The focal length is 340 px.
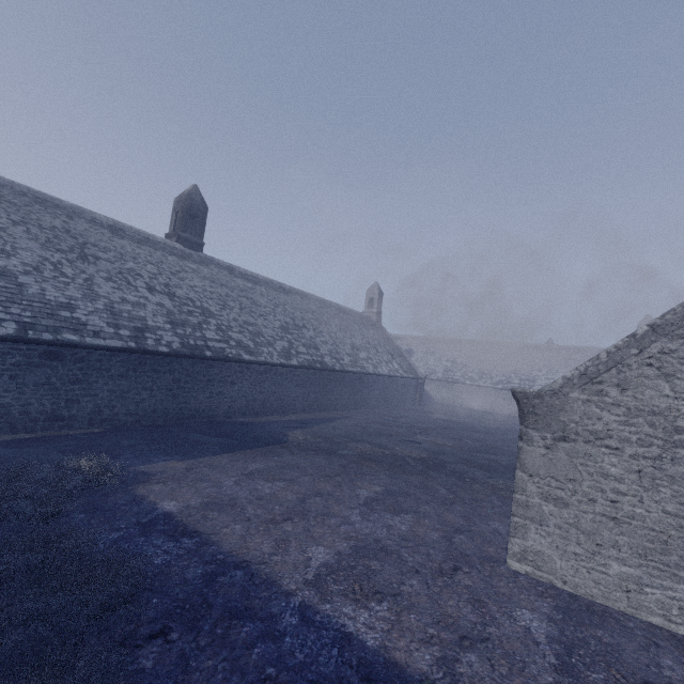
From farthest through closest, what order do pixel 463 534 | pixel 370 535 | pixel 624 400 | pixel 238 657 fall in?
1. pixel 463 534
2. pixel 370 535
3. pixel 624 400
4. pixel 238 657

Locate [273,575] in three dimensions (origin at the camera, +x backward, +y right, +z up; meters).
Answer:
(-5.24, -1.06, -3.58)

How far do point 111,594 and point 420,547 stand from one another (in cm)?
508

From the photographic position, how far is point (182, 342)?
1454 centimetres

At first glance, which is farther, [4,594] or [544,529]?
[544,529]

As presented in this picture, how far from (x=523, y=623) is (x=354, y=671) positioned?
2732 millimetres

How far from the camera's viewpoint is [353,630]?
4.37 meters

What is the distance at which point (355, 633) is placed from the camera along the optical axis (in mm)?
4324

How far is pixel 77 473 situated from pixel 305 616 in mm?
5692

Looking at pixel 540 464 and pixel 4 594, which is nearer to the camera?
pixel 4 594

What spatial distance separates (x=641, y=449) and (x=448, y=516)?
14.3ft

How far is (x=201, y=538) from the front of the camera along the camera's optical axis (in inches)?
236

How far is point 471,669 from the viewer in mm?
4008

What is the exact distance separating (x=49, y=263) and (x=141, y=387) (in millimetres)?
5603

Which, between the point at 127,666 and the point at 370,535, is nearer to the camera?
the point at 127,666

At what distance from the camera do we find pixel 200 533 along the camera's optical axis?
613 centimetres

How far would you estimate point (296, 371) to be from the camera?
66.0 ft

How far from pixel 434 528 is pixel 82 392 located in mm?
11678

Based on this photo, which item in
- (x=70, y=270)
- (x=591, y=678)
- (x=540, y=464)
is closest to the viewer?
(x=591, y=678)

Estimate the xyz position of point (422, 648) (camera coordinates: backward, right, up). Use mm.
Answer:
(-4227, 997, -3784)

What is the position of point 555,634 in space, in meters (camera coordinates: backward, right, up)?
(-4.77, 2.98, -4.08)

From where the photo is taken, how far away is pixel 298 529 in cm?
674

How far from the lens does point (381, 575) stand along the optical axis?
18.4 ft
